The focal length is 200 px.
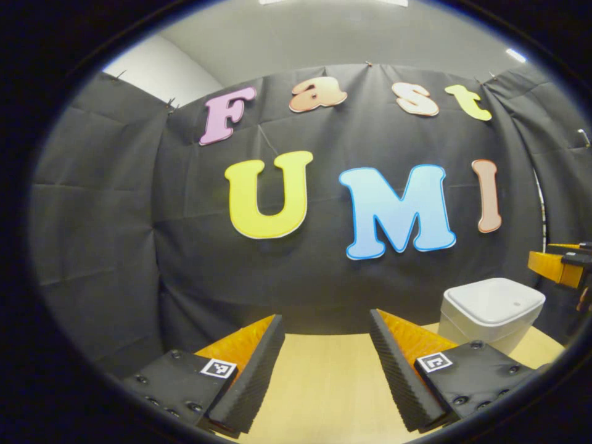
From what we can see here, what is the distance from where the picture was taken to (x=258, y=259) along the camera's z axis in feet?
2.35

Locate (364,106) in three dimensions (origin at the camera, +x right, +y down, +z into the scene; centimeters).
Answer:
(25.1, -52.3, 62.4)

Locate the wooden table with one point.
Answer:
(321,383)

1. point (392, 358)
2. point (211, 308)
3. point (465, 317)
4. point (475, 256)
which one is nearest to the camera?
point (392, 358)

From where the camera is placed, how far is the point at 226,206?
2.480ft

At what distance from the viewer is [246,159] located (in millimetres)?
755

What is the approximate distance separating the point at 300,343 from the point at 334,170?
768mm

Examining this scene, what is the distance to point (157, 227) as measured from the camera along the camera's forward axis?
0.82 meters

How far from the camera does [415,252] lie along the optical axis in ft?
1.87

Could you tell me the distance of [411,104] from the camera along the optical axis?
0.54m

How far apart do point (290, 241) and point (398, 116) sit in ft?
2.18

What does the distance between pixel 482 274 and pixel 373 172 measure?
1.870ft

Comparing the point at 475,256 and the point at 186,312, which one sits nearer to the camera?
the point at 475,256

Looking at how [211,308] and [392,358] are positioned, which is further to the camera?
[211,308]

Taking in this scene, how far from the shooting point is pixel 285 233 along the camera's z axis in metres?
0.70

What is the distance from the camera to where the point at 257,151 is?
2.445 ft

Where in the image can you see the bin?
(491, 311)

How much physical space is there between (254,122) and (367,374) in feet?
3.83

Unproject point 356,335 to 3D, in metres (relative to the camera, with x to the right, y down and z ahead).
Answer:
(0.230, 0.524, 0.652)
